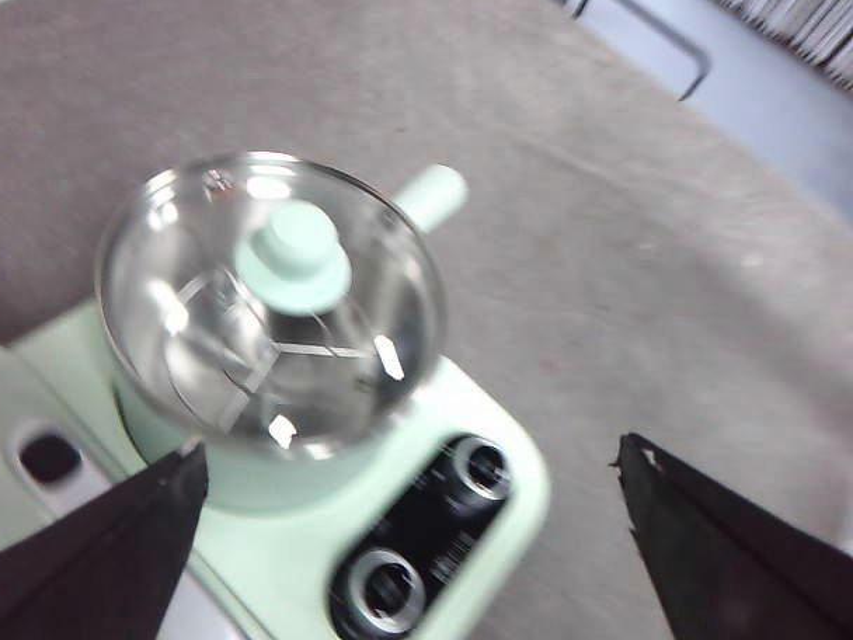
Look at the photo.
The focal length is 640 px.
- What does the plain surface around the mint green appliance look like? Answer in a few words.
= A plain greyish-brown surface
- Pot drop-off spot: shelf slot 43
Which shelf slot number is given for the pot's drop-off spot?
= The pot's drop-off spot is shelf slot 43.
- Relative to where the hand is now, is the lid at <271, 305> left or right?
= left
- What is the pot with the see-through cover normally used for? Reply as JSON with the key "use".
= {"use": "cooking or heating food"}
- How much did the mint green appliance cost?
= The photo doesn't show a price, so I can't tell what it cost.
- In the approach direction, what's the distance between the fingertips and the lid at <271, 305>? In cm, please.
= 14.7
